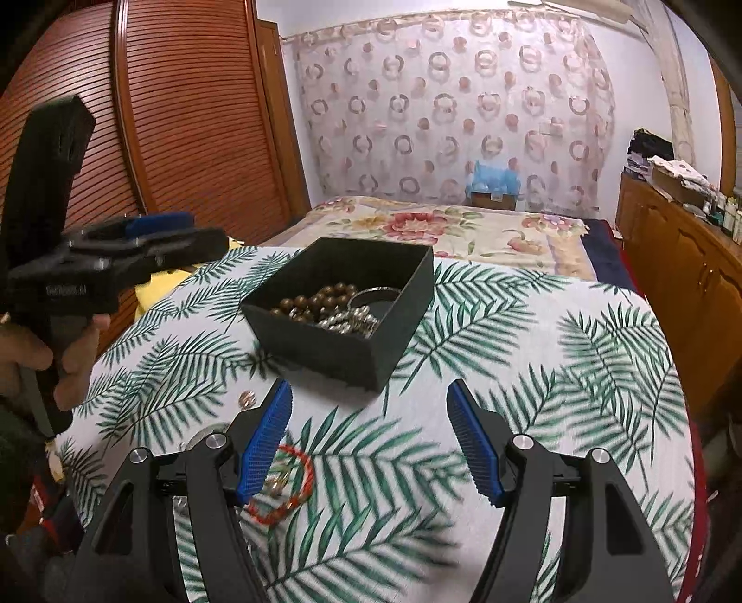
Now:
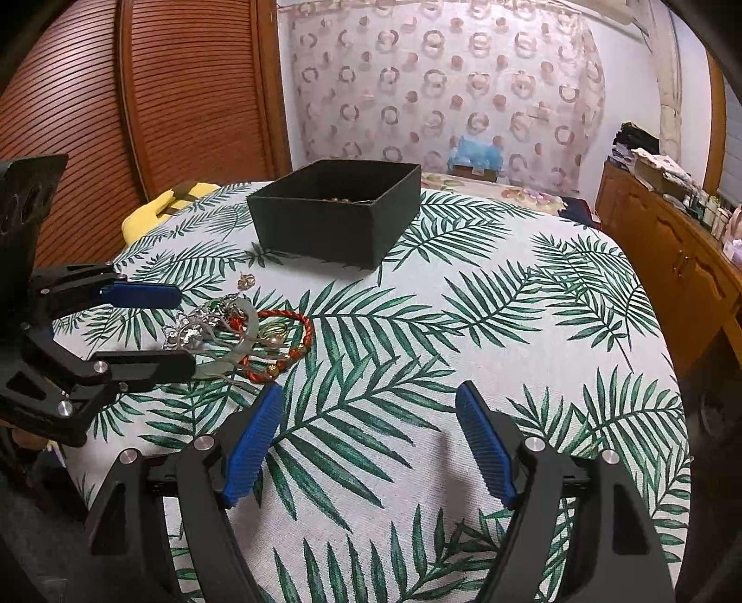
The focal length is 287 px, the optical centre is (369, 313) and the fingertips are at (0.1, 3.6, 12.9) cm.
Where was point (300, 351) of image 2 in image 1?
[301, 500]
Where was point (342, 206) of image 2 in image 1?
[339, 335]
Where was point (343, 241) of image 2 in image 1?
[344, 365]
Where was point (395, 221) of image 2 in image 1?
[403, 331]
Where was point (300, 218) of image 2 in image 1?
[296, 337]
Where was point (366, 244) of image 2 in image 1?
[368, 372]
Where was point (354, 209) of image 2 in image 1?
[351, 340]
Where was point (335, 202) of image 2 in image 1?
[330, 331]
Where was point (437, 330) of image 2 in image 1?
[442, 477]
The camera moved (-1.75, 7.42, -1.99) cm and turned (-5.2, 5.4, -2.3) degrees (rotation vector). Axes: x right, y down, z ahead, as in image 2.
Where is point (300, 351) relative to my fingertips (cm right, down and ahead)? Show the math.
Same point in image 1: (301, 500)
Lens distortion: too large to triangulate
Depth by eye ≈ 16.8 cm
Right of the camera = (x - centre x) · depth / focal length = (300 - 369) · 16.8 / 287 = -4.0 cm
Down from the camera = (y - centre y) · depth / focal length = (351 - 313) · 16.8 / 287 = 2.2 cm
Offset = (right, down, depth) - fingertips = (-4.0, 2.2, 16.8) - (0.1, 3.6, 12.9) = (-4.1, -1.4, 3.9) cm
Is that point where the fingertips would close? no
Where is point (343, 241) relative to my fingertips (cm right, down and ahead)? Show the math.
Same point in image 1: (344, 365)
Lens distortion: small
Corrected for the turn = (344, 365) rotated by (5.2, -5.4, 2.3) degrees = (315, 337)
Parallax in y = 337 - 241 = 96 px
Pixels from centre = 337 - 313 = 24 px
Depth = (focal length · move down - pixels from centre · move ahead) / parallax = (287 · 7.42 - 24 · (-1.99)) / 96 = (2129.54 - (-47.76)) / 96 = 2177.3 / 96 = 22.7 cm
Right of the camera = (x - centre x) · depth / focal length = (343 - 369) · 22.7 / 287 = -2.1 cm
Down from the camera = (y - centre y) · depth / focal length = (241 - 313) · 22.7 / 287 = -5.7 cm
Offset = (right, down, depth) - fingertips = (-2.1, -5.7, 22.7) - (0.1, 3.6, 12.9) = (-2.2, -9.3, 9.8) cm
Is that point where the fingertips would close? no
